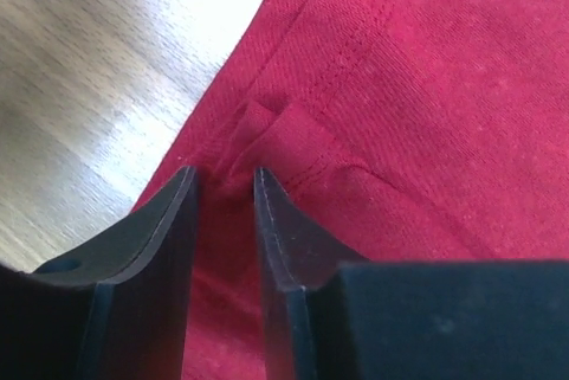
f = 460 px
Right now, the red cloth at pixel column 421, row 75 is 3 inches from the gripper tips.
